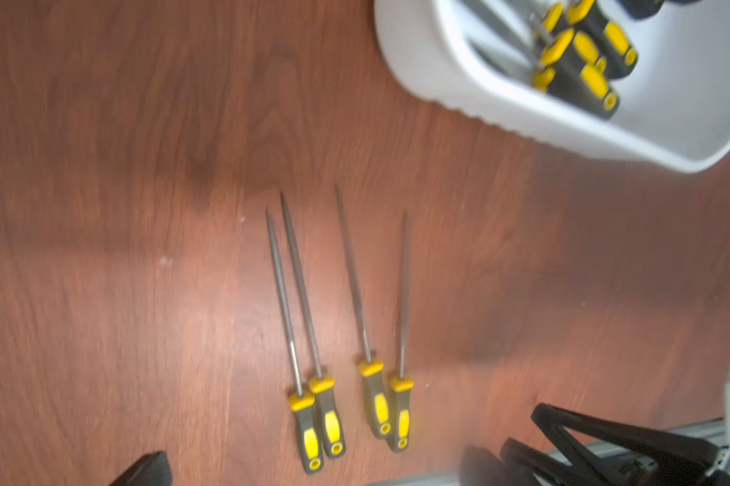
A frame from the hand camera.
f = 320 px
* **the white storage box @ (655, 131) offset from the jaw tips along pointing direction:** 7.0 inches.
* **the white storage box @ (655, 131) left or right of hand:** Right.
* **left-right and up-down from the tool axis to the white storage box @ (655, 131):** Right: 9.2 inches, up: 3.0 inches.
